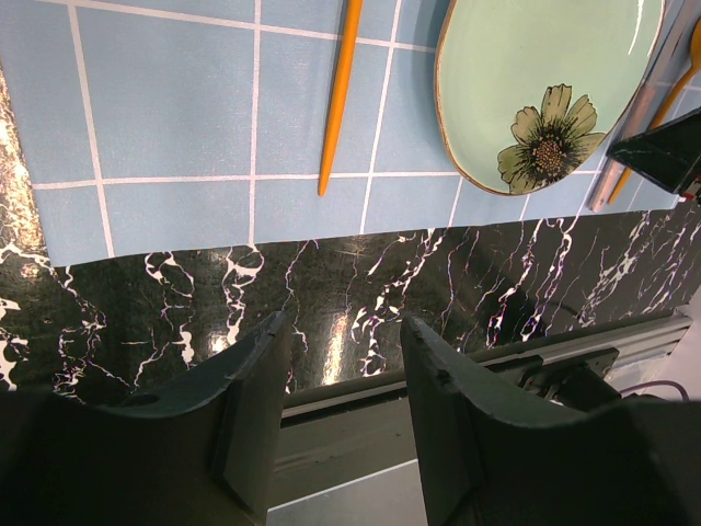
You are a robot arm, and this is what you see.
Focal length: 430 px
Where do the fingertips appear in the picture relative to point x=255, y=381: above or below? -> The fingertips appear above point x=255, y=381 in the picture.
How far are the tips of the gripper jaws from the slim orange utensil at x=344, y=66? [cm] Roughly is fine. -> I estimate 16 centimeters.
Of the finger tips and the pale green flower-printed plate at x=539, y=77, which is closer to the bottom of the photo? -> The finger tips are nearer the bottom of the photo than the pale green flower-printed plate at x=539, y=77.
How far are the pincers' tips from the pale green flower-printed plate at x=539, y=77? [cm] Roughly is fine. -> 26 centimeters away.
